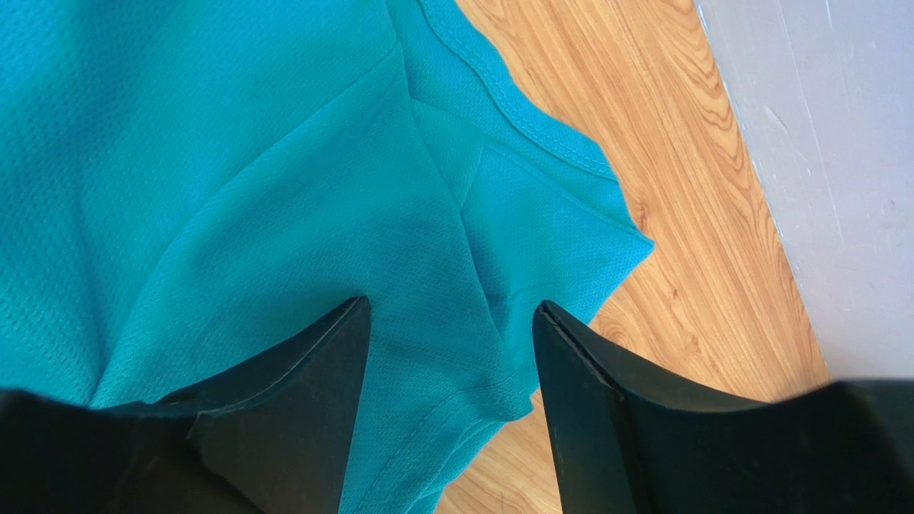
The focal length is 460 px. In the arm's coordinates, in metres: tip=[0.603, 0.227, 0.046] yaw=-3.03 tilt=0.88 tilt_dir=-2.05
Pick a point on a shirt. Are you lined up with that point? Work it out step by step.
Shirt: at (215, 161)
Spot straight below the gripper: (428, 299)
Gap right in the picture ≈ -0.062 m
Gap up in the picture ≈ 0.046 m
Picture right, in the arm's axes = (cos(yaw), sin(yaw)) = (cos(-3.03), sin(-3.03)) = (-0.994, -0.111)
Picture up, in the arm's axes = (-sin(yaw), cos(yaw)) = (0.111, -0.994)
Move = gap right × picture right + gap up × picture up = -0.062 × (-0.994, -0.111) + 0.046 × (0.111, -0.994) = (0.067, -0.039) m
Target = tip + move = (0.603, 0.227) + (0.067, -0.039) = (0.670, 0.188) m
Distance to move = √(0.067² + (-0.039)²) = 0.078 m
Lined up (within 0.02 m)? 0.078 ≥ 0.02, so no
